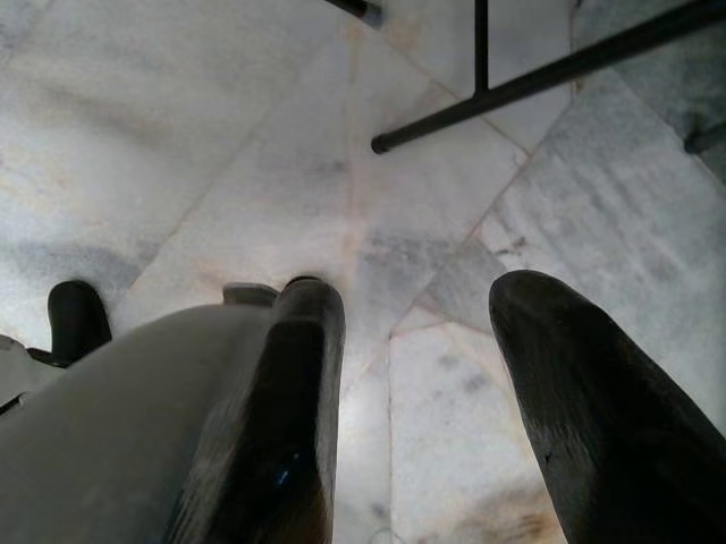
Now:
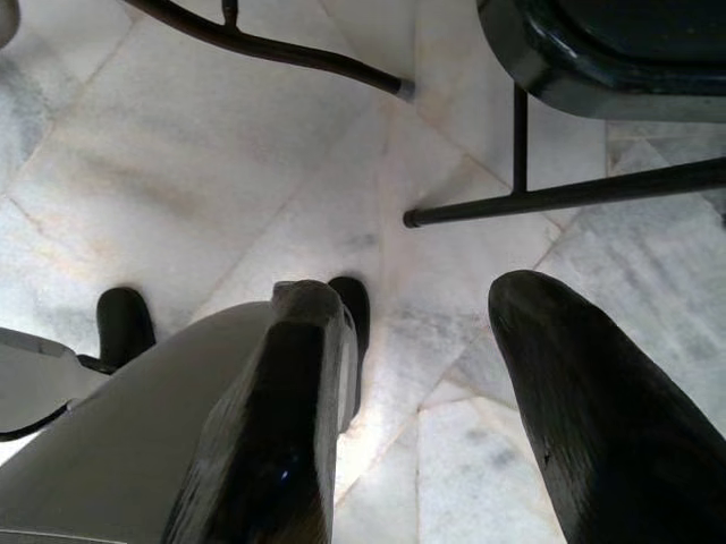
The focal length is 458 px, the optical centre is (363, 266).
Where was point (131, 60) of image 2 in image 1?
out of view
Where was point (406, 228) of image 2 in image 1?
[375, 154]
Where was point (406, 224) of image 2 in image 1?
[374, 150]
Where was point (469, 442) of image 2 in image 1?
[440, 368]
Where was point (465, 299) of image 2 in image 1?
[435, 225]
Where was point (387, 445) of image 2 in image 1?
[359, 374]
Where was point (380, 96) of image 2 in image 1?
[346, 23]
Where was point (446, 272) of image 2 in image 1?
[415, 198]
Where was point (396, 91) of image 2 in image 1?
[362, 14]
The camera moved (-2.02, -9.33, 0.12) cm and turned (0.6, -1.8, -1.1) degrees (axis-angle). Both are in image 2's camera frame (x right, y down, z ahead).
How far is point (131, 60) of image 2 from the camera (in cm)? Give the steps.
Same point in image 1: out of view, so can't triangulate
Depth ≈ 62.0 cm
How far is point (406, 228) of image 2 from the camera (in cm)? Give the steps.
Same point in image 1: (375, 154)
Lens distortion: small
Without the rotation = (375, 154) rotated by (-0.6, 1.8, 1.1) degrees = (391, 159)
Disparity in y = 159 - 228 = -69 px
Pixels from centre = 159 - 266 = -107 px
Depth = (focal length · move down - pixels from centre · move ahead) / disparity = (458 · (-9.33) - (-107) · 0.12) / (-69) = (-4273.14 - (-12.84)) / (-69) = -4260.3 / (-69) = 61.7 cm
